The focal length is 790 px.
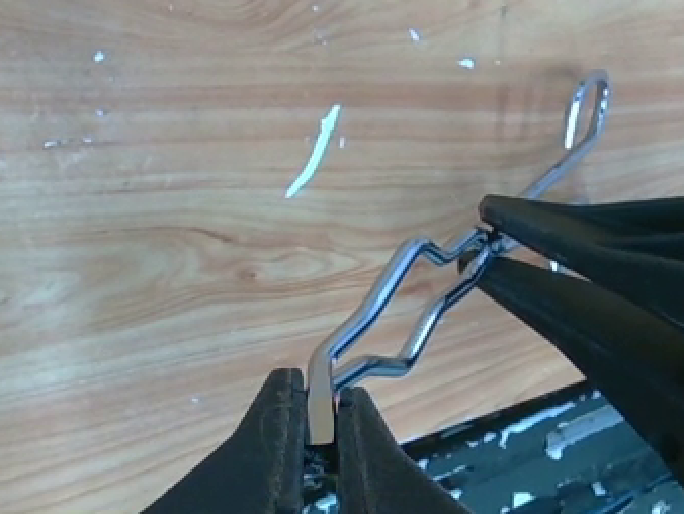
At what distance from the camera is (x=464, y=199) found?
11.61 inches

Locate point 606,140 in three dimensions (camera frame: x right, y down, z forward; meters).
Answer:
(0.112, -0.049, 0.340)

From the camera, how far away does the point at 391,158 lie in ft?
0.892

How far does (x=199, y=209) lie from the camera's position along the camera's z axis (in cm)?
23.2

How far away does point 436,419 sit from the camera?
11.95 inches

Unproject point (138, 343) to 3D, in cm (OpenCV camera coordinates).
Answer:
(-5.9, 2.5, 22.6)

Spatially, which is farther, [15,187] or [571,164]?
[571,164]

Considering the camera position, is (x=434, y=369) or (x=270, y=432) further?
(x=434, y=369)

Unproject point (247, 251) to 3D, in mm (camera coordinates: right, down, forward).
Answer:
(-29, -1, 244)

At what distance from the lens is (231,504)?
8.5 cm

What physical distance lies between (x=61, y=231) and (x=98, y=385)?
45 millimetres

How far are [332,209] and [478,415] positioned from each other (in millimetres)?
114

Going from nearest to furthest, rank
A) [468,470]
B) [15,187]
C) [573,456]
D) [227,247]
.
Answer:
[15,187] → [227,247] → [468,470] → [573,456]

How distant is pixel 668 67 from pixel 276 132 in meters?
0.207

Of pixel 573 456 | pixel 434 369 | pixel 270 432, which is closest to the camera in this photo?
pixel 270 432

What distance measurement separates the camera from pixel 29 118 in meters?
0.200

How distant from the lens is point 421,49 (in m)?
0.273

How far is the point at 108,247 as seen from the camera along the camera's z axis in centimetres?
21.7

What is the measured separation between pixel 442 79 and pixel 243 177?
0.085 m

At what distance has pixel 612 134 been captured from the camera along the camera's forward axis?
342 mm

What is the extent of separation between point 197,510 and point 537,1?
0.267 metres

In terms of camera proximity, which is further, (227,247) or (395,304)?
(395,304)

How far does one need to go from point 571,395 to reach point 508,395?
4.6cm
